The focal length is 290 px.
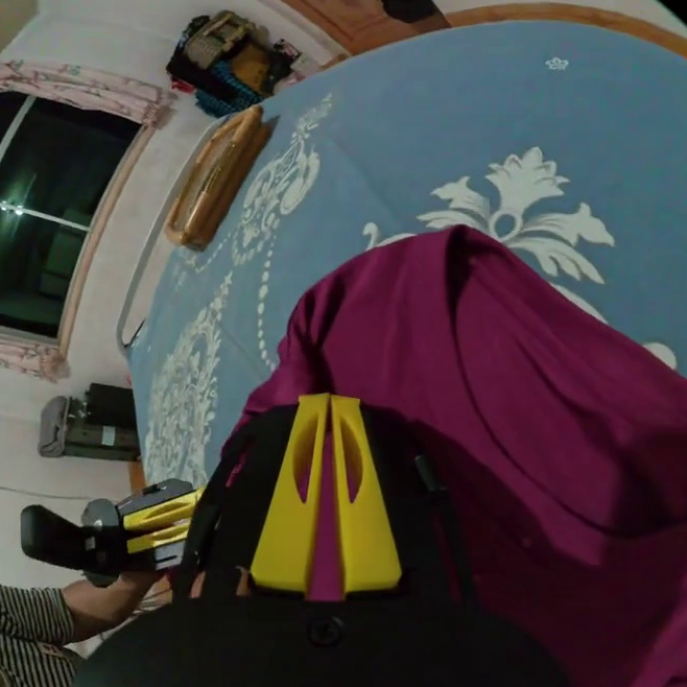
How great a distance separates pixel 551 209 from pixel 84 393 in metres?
5.00

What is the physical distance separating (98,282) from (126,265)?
0.44 metres

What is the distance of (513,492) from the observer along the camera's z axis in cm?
16.4

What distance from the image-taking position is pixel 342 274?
33.8 centimetres

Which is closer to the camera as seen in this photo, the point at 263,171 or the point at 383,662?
the point at 383,662

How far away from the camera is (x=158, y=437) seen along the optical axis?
0.73m

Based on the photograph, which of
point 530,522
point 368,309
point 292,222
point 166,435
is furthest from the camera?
point 166,435

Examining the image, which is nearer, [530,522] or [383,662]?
[383,662]

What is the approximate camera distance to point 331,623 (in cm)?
3.7

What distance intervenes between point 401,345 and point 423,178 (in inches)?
8.52

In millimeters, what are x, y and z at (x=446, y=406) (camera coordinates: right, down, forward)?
(82, 47, 222)

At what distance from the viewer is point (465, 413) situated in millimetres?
209

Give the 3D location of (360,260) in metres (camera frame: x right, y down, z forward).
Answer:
(0.019, -0.092, 0.321)

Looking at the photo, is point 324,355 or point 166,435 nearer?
point 324,355

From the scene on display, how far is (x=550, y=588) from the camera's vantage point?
0.392ft

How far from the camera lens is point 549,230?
217 mm

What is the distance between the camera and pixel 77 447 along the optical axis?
9.099 feet

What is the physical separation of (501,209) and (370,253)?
0.14 m

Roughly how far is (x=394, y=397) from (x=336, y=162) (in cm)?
42.2

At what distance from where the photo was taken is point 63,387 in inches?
118.66

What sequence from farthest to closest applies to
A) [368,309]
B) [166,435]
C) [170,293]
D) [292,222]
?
[170,293] → [166,435] → [292,222] → [368,309]

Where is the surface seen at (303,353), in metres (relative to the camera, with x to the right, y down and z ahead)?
(-0.046, 0.010, 0.337)

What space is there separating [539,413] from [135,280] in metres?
1.58
